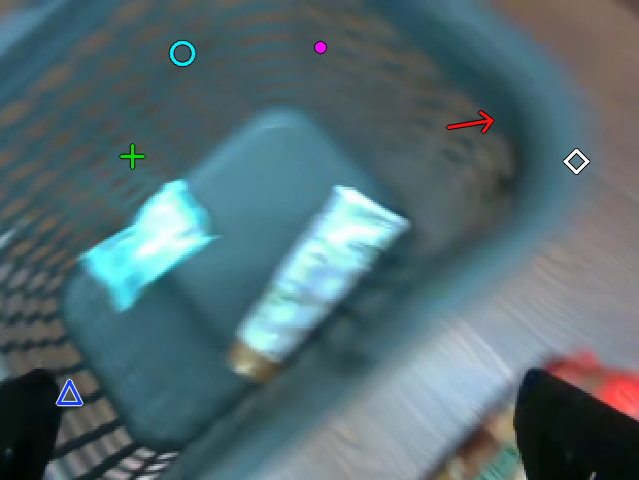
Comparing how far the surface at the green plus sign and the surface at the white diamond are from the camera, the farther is the surface at the green plus sign.
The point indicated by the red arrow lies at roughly 0.243 metres from the camera.
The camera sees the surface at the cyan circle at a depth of 0.345 metres.
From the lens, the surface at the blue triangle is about 0.396 metres away.
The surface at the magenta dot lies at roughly 0.345 metres from the camera.
